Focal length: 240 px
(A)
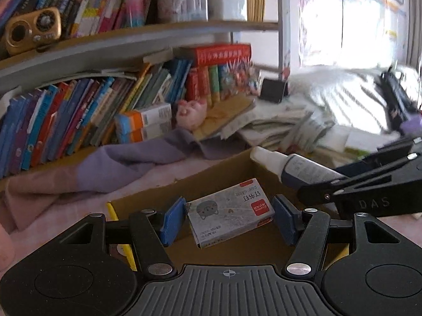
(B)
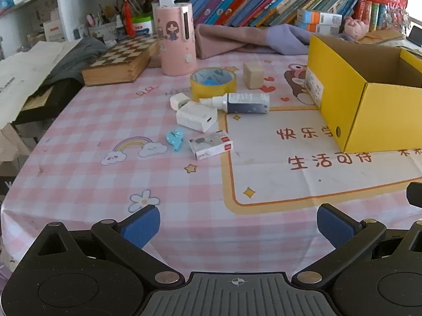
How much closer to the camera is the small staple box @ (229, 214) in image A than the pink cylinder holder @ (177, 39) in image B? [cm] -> 33.3 centimeters
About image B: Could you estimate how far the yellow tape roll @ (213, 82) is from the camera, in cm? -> 44.7 centimeters
